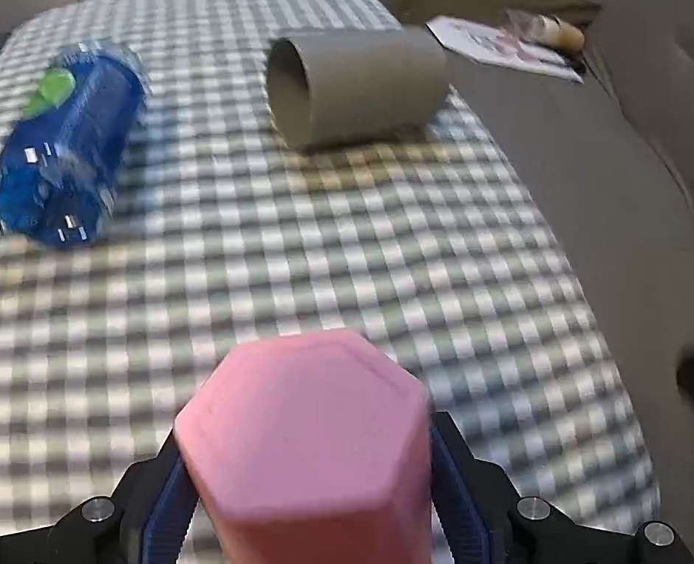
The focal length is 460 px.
lens-to-spot at pixel (467, 140) distance ... 0.30 m
pixel of the pink hexagonal cup ... (316, 466)
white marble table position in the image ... can't see any white marble table
the checked table at pixel (256, 243) depth estimate ... 0.23 m
grey cylinder (x, y) ... (353, 88)
